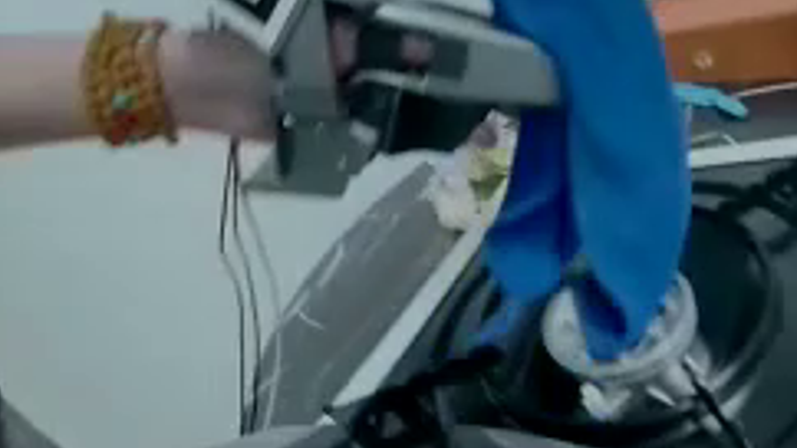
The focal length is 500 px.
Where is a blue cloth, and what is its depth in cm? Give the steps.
Position in the image: (604, 192)
Edge pixels: (517, 142), (682, 140)
Span in pixels = sqrt((682 - 517)^2 + (142 - 140)^2) = 165 px
True span ≈ 7.5 cm
Depth = focal length * true span / span in pixels = 500 * 7.5 / 165 = 22.7 cm
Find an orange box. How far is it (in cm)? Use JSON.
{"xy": [772, 28], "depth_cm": 41.0}
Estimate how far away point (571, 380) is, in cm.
19.8
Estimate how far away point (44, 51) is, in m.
0.232
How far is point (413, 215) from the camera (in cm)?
61.9
